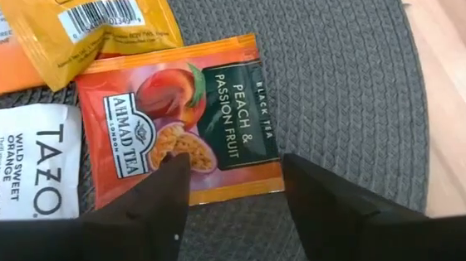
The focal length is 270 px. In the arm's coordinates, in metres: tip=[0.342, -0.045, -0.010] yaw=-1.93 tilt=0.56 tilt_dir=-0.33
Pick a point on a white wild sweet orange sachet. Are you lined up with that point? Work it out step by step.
White wild sweet orange sachet: at (8, 163)
Spot straight below the gripper: (239, 165)
Offset right in the picture ≈ -0.091 m
Offset up in the picture ≈ 0.000 m
Picture right, in the arm's axes = (cos(yaw), sin(yaw)) = (cos(-1.93), sin(-1.93)) = (-0.352, -0.936)
Picture up, in the arm's axes = (-sin(yaw), cos(yaw)) = (0.936, -0.352)
Move = offset right * picture right + offset up * picture up = -0.091 * (-0.352, -0.936) + 0.000 * (0.936, -0.352) = (0.032, 0.085) m
New position = tip + move = (0.342, -0.045) + (0.032, 0.085) = (0.374, 0.040) m
Length of the move = sqrt(0.032^2 + 0.085^2) = 0.091 m
Lined up (within 0.02 m)? 0.091 >= 0.02, so no
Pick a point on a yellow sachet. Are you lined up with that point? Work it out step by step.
Yellow sachet: at (84, 13)
Spot straight below the gripper: (239, 165)
Offset right in the picture ≈ -0.062 m
Offset up in the picture ≈ 0.060 m
Picture right, in the arm's axes = (cos(yaw), sin(yaw)) = (cos(-1.93), sin(-1.93)) = (-0.352, -0.936)
Picture up, in the arm's axes = (-sin(yaw), cos(yaw)) = (0.936, -0.352)
Move = offset right * picture right + offset up * picture up = -0.062 * (-0.352, -0.936) + 0.060 * (0.936, -0.352) = (0.078, 0.037) m
New position = tip + move = (0.342, -0.045) + (0.078, 0.037) = (0.420, -0.008) m
Length of the move = sqrt(0.078^2 + 0.037^2) = 0.086 m
Lined up (within 0.02 m)? 0.086 >= 0.02, so no
